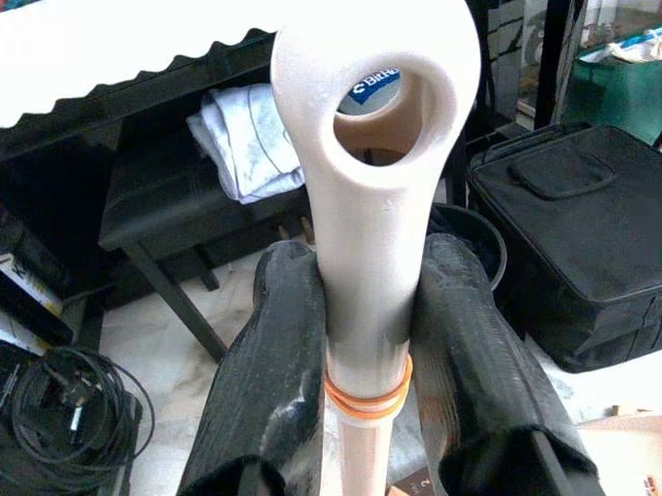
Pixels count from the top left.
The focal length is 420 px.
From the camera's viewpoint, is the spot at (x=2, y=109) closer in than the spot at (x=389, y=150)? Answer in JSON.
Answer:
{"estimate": false}
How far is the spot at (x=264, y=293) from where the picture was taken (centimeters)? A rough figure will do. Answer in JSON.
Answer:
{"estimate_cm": 8}
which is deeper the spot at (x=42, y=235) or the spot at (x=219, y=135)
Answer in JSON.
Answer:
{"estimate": "spot at (x=42, y=235)"}
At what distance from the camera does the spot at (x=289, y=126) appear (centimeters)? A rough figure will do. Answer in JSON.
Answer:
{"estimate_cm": 6}
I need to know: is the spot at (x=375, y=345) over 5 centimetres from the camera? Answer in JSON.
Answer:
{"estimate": true}
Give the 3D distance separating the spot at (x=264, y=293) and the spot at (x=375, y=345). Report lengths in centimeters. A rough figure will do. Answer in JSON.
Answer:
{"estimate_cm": 3}
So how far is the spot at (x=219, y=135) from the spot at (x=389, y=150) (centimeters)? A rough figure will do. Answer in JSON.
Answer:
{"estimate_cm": 65}
